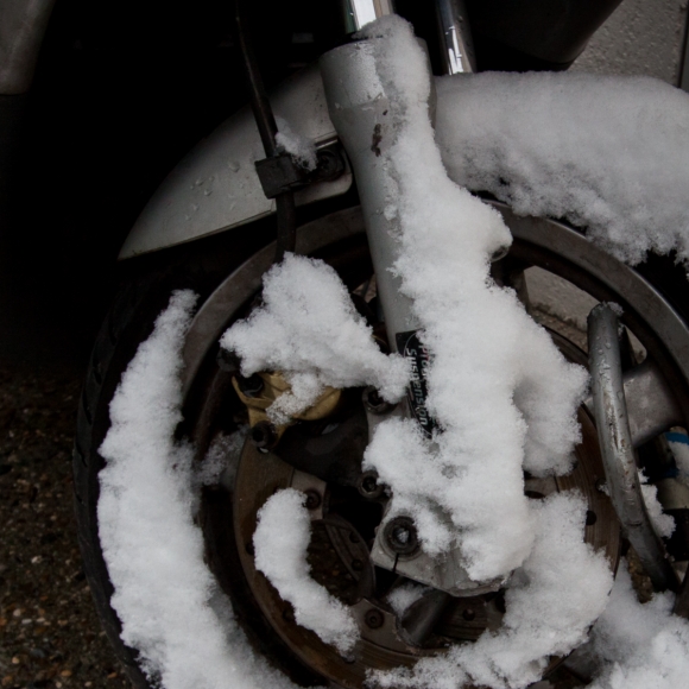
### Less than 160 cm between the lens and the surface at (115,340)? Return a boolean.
true

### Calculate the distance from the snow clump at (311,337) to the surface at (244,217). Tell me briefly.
Best guess: 9.1 cm.

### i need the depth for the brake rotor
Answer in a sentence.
It's about 98.2 cm away.

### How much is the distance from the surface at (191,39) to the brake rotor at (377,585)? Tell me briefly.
roughly 39.4 cm

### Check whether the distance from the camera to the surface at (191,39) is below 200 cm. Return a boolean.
true

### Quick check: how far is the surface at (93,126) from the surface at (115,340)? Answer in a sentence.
They're about 14.4 cm apart.

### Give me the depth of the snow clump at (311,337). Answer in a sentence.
I'd say 87.4 cm.

